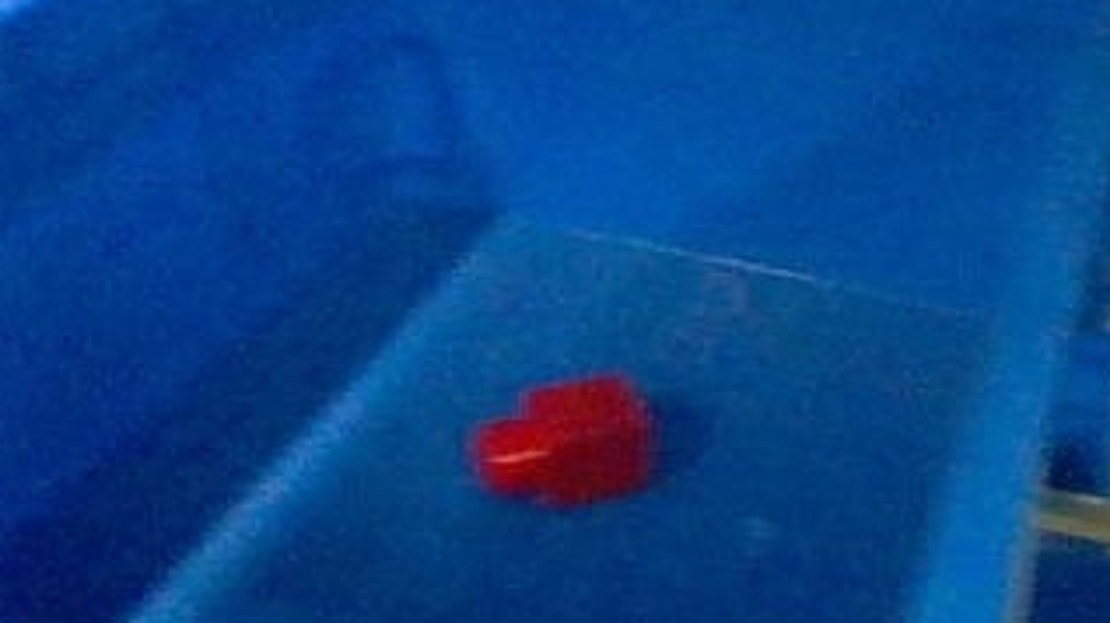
**Question:** Planning a pinch grasp on the red block: how wide is it? [cm]
**Answer:** 4 centimetres.

**Question:** How far is the red block from me, looking through this camera? [cm]
**Answer:** 49 centimetres.

**Question:** How long is the red block in reality? [cm]
**Answer:** 6 centimetres.

